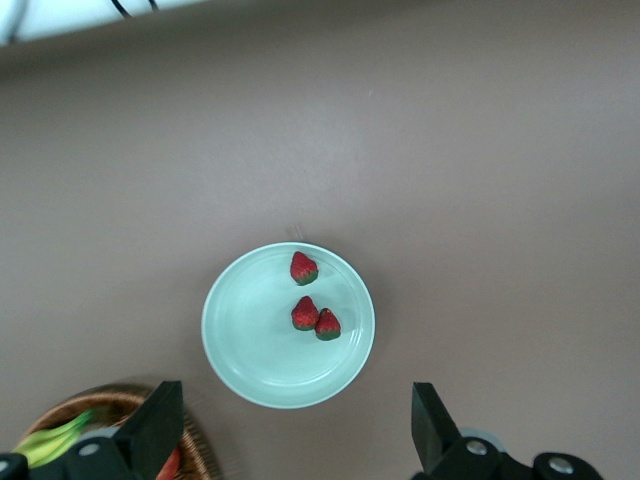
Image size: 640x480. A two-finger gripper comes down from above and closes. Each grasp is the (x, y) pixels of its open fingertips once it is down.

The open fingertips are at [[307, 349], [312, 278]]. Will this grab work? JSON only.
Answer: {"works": false, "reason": "slips"}

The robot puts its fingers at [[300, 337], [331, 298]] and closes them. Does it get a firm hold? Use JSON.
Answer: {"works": true}

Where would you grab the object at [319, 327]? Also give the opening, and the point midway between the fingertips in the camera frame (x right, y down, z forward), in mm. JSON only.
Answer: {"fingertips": [[303, 338], [330, 299]], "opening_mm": 57, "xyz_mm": [-7, 90, 468]}

